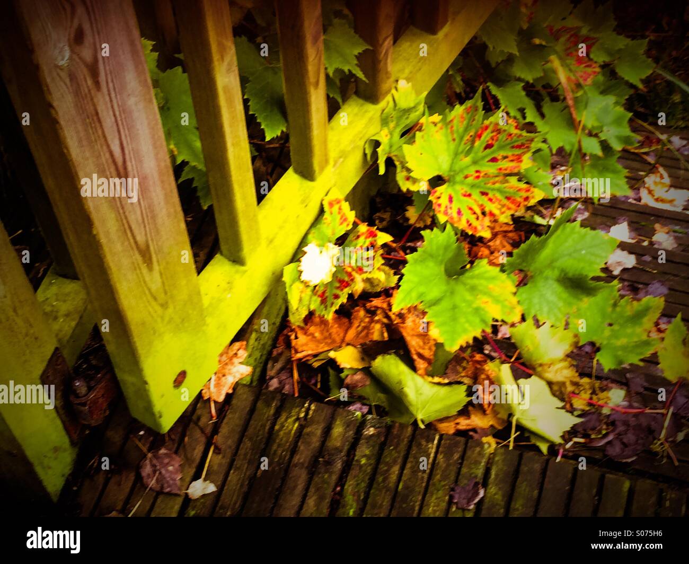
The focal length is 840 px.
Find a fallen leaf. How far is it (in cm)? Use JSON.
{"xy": [418, 390], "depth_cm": 102.4}
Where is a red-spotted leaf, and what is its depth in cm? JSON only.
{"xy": [473, 166], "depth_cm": 106.2}
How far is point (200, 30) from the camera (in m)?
0.79
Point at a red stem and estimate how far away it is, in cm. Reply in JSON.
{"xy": [607, 405], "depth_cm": 106.7}
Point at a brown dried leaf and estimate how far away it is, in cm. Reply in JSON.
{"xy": [337, 332], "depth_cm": 109.2}
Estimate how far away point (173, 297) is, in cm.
87.8
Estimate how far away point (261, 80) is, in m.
1.02
